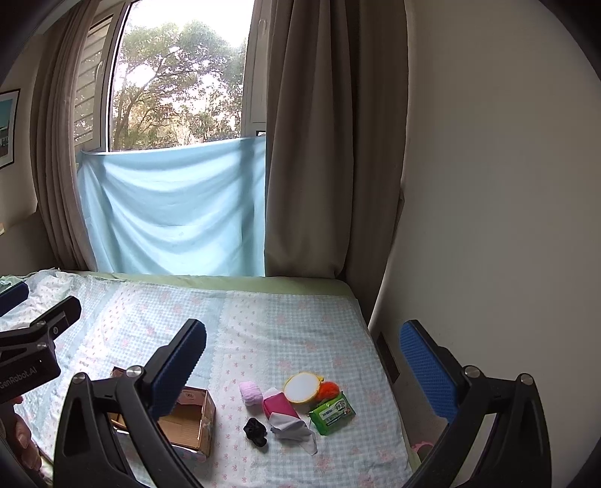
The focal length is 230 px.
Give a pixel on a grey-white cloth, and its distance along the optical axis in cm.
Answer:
(292, 426), 44.4 cm

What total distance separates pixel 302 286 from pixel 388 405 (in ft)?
2.06

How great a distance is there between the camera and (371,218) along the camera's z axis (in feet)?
3.04

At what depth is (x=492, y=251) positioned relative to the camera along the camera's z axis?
418 millimetres

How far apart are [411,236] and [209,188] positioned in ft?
3.13

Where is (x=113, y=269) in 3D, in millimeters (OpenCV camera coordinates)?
(-1312, 84, 1216)

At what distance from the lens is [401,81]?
25.52 inches

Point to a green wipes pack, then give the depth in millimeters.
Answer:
(332, 411), 493 millimeters

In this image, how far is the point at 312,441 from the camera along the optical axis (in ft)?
1.43

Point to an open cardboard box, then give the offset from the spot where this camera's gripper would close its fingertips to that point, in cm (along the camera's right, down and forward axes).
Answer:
[188,417], offset (-30.8, 40.1, 33.1)

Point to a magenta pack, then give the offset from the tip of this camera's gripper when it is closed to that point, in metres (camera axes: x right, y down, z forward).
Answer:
(280, 405), offset (-0.054, 0.347, 0.374)

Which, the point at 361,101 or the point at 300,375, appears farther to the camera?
the point at 361,101

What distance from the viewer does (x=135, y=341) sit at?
0.65 metres

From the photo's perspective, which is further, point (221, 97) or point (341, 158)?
point (221, 97)

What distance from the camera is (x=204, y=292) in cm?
92.1

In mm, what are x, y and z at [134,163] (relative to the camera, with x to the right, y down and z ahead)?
(-900, -512, 931)

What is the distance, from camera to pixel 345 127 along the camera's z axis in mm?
760

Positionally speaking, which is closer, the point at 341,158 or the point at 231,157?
the point at 341,158

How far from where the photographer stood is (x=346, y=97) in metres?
0.70

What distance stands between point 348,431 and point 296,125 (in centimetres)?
100.0

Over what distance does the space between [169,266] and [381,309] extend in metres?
1.22

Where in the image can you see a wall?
(488, 187)

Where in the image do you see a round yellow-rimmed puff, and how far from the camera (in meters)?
(301, 387), 0.573 meters
